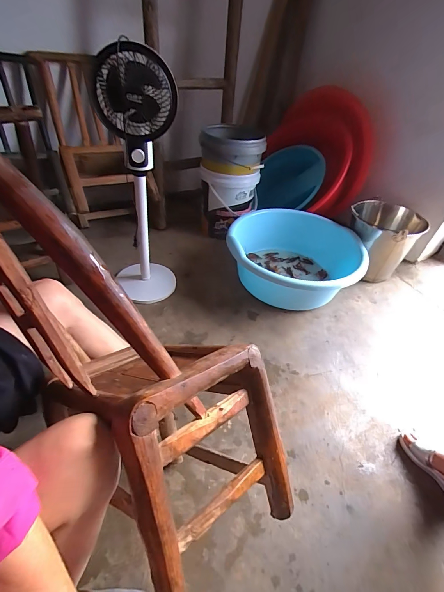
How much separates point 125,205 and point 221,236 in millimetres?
495

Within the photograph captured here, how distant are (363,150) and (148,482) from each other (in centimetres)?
162.9

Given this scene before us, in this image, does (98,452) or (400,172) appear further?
(400,172)

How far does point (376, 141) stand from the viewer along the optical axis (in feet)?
4.619

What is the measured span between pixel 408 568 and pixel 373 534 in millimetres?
83

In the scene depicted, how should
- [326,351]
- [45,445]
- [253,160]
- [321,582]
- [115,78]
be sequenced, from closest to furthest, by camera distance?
[45,445], [321,582], [115,78], [326,351], [253,160]

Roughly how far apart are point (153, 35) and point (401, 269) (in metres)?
1.441

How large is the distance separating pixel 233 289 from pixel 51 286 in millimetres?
766

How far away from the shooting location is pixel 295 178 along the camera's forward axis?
156.5 cm

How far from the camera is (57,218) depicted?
0.320m

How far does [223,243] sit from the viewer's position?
1.492m

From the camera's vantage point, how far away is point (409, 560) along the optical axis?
682 mm

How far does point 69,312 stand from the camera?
642 millimetres

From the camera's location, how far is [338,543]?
27.25 inches

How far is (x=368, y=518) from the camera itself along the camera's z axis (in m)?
0.732

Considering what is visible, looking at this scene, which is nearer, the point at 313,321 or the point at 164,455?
the point at 164,455

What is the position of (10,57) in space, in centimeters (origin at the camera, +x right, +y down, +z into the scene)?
(-67.5, -75.9, 95.2)

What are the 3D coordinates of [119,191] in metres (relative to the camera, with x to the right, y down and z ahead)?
(-0.480, -0.487, 1.394)

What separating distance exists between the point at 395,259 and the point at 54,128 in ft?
5.012

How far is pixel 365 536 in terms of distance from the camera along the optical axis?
27.80 inches

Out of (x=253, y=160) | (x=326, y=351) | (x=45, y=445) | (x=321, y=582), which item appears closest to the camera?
(x=45, y=445)

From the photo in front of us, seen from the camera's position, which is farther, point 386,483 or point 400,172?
point 400,172

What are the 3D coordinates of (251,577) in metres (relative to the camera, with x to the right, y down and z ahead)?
(0.063, 0.595, 0.631)
